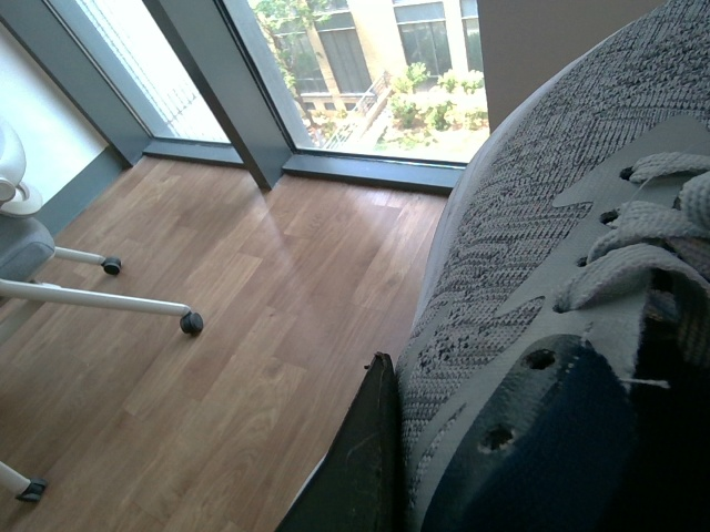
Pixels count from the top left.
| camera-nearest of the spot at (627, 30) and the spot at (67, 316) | The spot at (627, 30). |
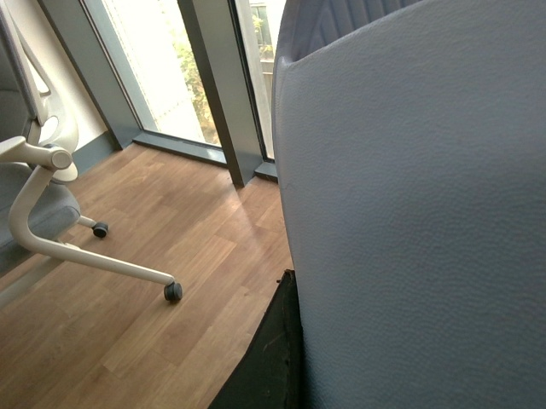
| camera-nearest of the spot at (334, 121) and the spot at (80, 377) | The spot at (334, 121). |
